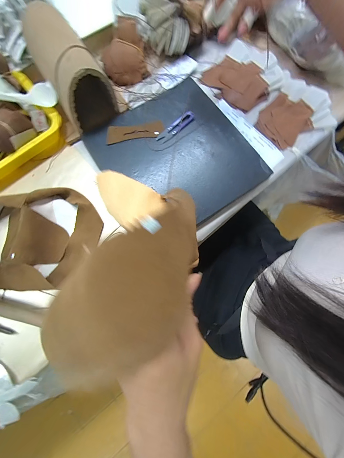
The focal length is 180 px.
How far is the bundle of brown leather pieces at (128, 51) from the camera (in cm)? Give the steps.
Edge pixels: (119, 18), (130, 85)
True span: about 15.9 cm
Apparent span = sqrt((130 - 119)^2 + (85 - 18)^2) = 68 px
Distance = focal length * true span / apparent span = 180 * 15.9 / 68 = 42.1 cm
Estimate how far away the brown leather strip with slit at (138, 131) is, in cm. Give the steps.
Edge pixels: (106, 136), (164, 127)
True span: about 13.0 cm
Apparent span = sqrt((164 - 106)^2 + (136 - 127)^2) = 59 px
Distance = focal length * true span / apparent span = 180 * 13.0 / 59 = 39.7 cm
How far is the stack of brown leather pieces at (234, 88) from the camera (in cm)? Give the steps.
Edge pixels: (214, 65), (261, 101)
True span: about 14.6 cm
Apparent span = sqrt((261 - 214)^2 + (101 - 65)^2) = 59 px
Distance = focal length * true span / apparent span = 180 * 14.6 / 59 = 44.5 cm
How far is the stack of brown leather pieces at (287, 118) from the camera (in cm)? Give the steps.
Edge pixels: (268, 139), (305, 102)
True span: about 12.2 cm
Apparent span = sqrt((305 - 268)^2 + (139 - 102)^2) = 52 px
Distance = focal length * true span / apparent span = 180 * 12.2 / 52 = 42.2 cm
